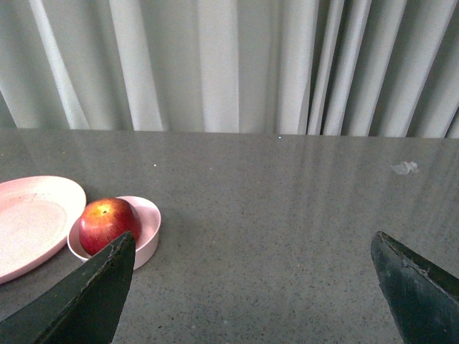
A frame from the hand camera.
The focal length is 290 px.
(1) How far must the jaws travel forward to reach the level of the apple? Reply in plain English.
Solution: 0.203 meters in the pointing direction.
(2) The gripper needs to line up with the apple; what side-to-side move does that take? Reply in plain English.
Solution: Roughly 0.160 meters left.
